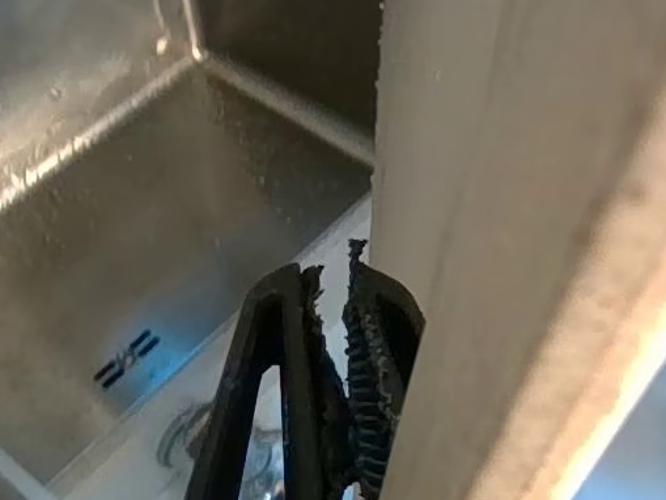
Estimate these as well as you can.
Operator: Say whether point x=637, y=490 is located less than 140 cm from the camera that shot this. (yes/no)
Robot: Yes
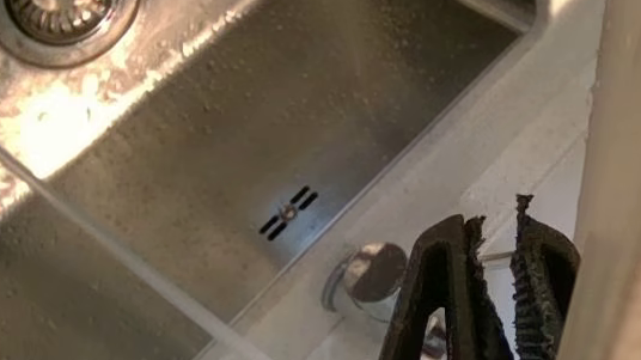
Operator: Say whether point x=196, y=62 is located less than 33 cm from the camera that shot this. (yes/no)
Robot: No
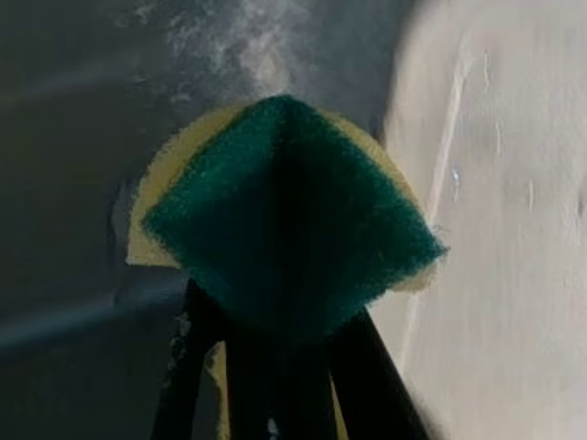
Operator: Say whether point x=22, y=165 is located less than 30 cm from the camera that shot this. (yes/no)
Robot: Yes
